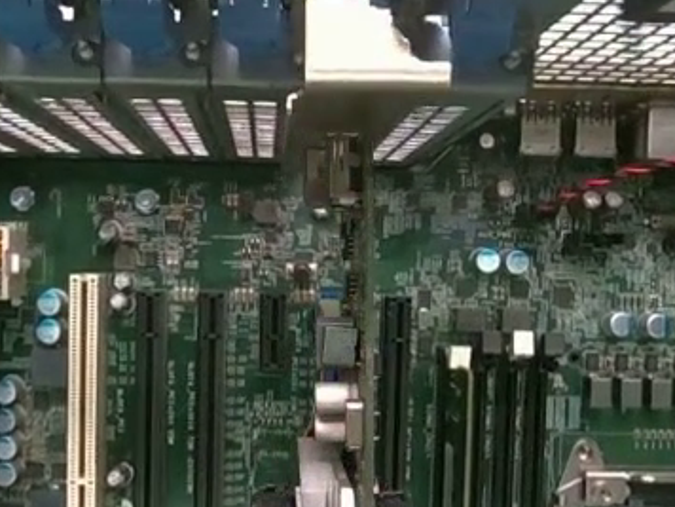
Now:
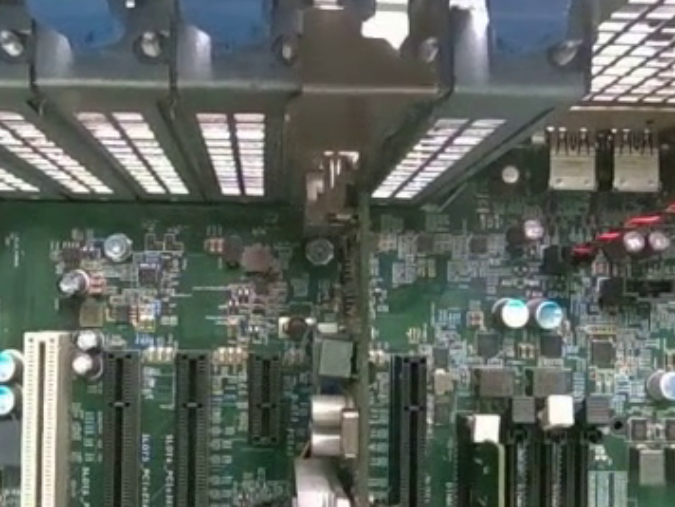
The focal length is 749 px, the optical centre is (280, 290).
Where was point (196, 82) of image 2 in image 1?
[227, 81]
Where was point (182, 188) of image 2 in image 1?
[204, 152]
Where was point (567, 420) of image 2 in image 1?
[529, 351]
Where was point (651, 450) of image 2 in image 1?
[601, 379]
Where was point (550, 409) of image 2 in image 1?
[515, 342]
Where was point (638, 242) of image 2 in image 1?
[595, 200]
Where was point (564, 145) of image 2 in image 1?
[533, 115]
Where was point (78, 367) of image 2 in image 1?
[115, 304]
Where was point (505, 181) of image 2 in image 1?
[482, 146]
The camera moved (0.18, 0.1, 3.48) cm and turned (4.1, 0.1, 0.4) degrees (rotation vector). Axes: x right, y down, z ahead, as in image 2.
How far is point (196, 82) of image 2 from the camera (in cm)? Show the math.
Same point in image 1: (227, 81)
Lens distortion: small
Corrected for the turn = (227, 81) rotated by (-4.1, -0.1, -0.4) degrees = (225, 138)
Parallax in y = 138 - 82 = 56 px
Pixels from centre = 138 - 290 = -152 px
Depth = (focal length * move down - pixels from centre * move ahead) / parallax = (749 * 0.1 - (-152) * 3.48) / 56 = (74.9 - (-528.96)) / 56 = 603.86 / 56 = 10.8 cm
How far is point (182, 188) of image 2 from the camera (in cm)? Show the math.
Same point in image 1: (204, 152)
Lens distortion: small
Corrected for the turn = (204, 152) rotated by (-4.1, -0.1, -0.4) degrees = (203, 207)
Parallax in x = 203 - 182 = 21 px
Pixels from centre = 203 - 280 = -77 px
Depth = (focal length * move right - pixels from centre * move ahead) / parallax = (749 * 0.18 - (-77) * 3.48) / 21 = (134.82 - (-267.96)) / 21 = 402.78 / 21 = 19.2 cm
